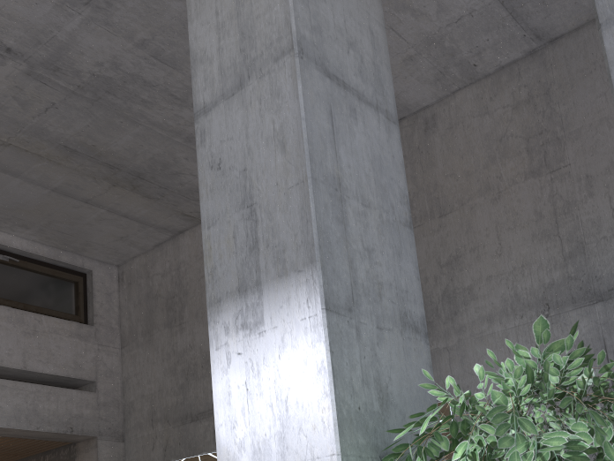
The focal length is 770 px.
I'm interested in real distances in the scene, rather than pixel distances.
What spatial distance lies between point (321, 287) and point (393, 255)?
1.32 ft

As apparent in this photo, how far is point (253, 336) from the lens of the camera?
2.01 m

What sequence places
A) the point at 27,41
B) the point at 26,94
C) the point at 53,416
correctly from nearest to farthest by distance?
the point at 27,41 < the point at 26,94 < the point at 53,416

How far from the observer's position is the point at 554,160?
5.42 metres

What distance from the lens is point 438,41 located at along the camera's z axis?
220 inches

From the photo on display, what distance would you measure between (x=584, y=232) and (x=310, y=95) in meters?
3.47

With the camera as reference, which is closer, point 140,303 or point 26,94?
point 26,94

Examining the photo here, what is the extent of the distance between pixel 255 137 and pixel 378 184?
0.38 meters

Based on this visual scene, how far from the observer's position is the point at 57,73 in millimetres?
5492

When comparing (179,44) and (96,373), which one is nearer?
(179,44)

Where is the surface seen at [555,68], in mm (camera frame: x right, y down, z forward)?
(1702, -1082, 5630)

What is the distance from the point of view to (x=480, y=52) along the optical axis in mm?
5732

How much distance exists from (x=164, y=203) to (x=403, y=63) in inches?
103

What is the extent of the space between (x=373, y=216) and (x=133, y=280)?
6.23 m

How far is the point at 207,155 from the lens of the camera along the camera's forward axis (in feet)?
7.62

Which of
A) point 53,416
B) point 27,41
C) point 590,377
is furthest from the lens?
point 53,416

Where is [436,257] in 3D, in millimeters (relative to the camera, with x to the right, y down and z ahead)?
(955, 200, 5793)

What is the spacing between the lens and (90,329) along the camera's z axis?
7.74 meters

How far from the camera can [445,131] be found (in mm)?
6077

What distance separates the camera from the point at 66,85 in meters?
5.61

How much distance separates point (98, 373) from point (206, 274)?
19.2ft

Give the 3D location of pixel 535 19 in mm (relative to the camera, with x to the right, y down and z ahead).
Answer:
(1510, -1355, 5485)

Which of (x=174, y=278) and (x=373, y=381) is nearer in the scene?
(x=373, y=381)
